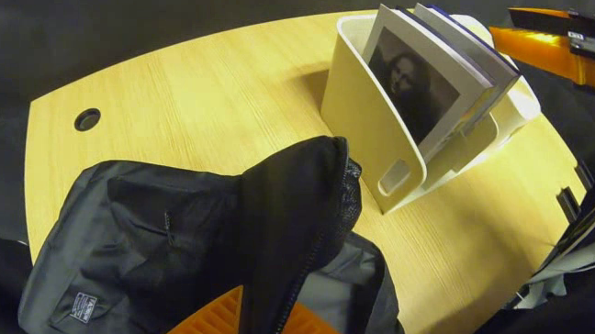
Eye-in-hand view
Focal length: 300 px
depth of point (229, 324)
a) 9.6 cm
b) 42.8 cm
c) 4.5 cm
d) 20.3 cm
a) 9.6 cm
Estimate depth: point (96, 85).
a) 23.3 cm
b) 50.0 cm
b) 50.0 cm
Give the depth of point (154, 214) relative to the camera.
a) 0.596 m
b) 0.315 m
b) 0.315 m
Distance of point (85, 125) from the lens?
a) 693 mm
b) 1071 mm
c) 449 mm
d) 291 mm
c) 449 mm
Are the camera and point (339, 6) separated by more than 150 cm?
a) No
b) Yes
a) No
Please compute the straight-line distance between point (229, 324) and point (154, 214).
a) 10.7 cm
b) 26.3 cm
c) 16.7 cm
b) 26.3 cm
